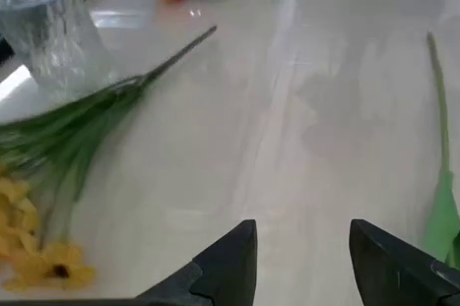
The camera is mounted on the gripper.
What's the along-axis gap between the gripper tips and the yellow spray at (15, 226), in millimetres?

56 mm

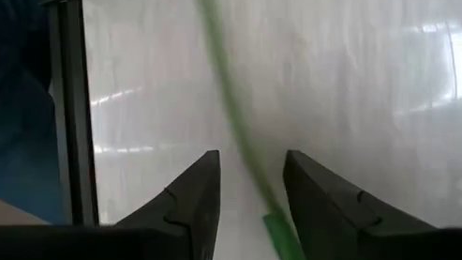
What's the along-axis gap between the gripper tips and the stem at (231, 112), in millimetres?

9 mm

